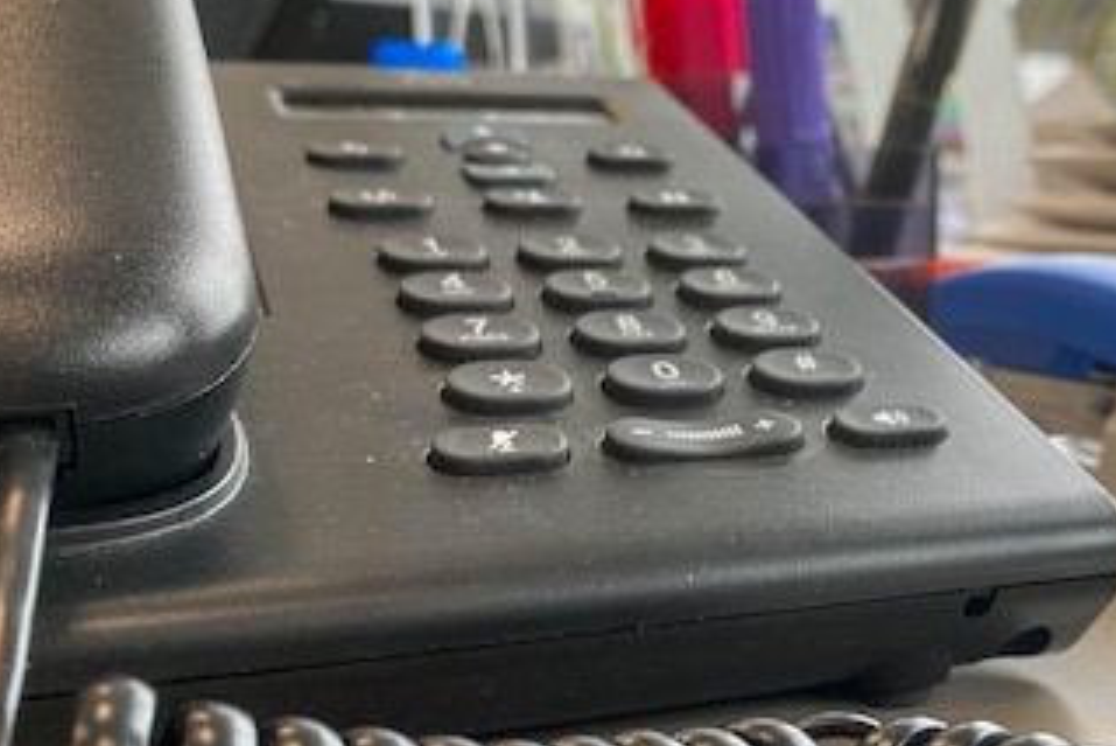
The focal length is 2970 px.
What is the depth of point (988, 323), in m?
0.514
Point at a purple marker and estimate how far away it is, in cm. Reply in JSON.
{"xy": [792, 99], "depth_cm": 55.3}
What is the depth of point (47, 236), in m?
0.323
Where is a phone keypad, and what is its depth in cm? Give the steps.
Pixel: (599, 313)
Opposite edges: (306, 152), (928, 446)
Size in the image = √((928 - 306)² + (446 - 152)²) = 688 px
Physical size ≈ 9.0 cm
Depth = focal length × physical size / size in the image = 2970 × 9.0 / 688 = 38.9 cm
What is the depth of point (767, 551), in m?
0.352
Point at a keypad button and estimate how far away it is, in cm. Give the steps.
Pixel: (704, 439)
Opposite edges: (606, 443), (802, 436)
Size in the image = √((802 - 606)² + (443 - 436)²) = 196 px
Physical size ≈ 2.4 cm
Depth = focal length × physical size / size in the image = 2970 × 2.4 / 196 = 36.4 cm
